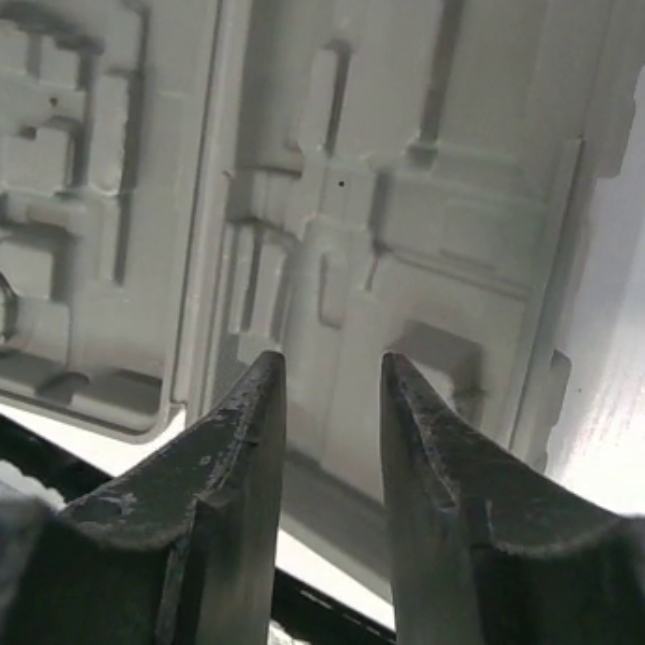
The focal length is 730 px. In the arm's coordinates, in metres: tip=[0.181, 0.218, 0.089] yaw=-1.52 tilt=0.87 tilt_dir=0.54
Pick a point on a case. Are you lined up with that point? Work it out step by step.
Case: pixel (208, 128)
Spot straight below the gripper: (445, 309)
Offset right in the picture: about -0.080 m
Offset up in the picture: about 0.052 m
Picture right, in the arm's axes = (cos(yaw), sin(yaw)) = (cos(-1.52), sin(-1.52)) = (0.051, -0.999)
Picture up, in the arm's axes = (-sin(yaw), cos(yaw)) = (0.999, 0.051)
Move = offset right * picture right + offset up * picture up = -0.080 * (0.051, -0.999) + 0.052 * (0.999, 0.051) = (0.048, 0.083) m
Goal = tip + move = (0.181, 0.218) + (0.048, 0.083) = (0.229, 0.301) m
Length of the move = sqrt(0.048^2 + 0.083^2) = 0.096 m
Lined up (within 0.02 m)? 0.096 >= 0.02, so no
